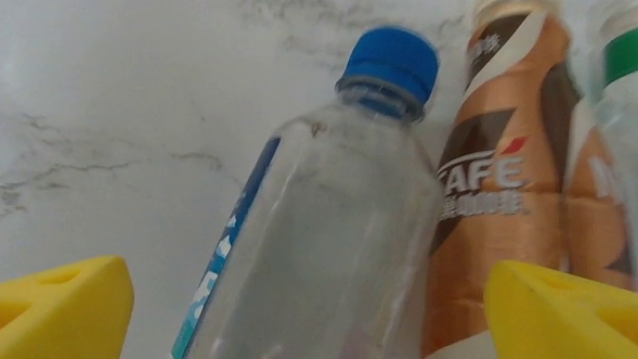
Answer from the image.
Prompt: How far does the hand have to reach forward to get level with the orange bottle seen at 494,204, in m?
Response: 0.034 metres.

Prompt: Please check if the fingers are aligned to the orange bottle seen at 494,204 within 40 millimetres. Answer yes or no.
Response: No.

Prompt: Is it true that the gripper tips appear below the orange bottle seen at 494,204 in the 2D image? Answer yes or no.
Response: Yes.

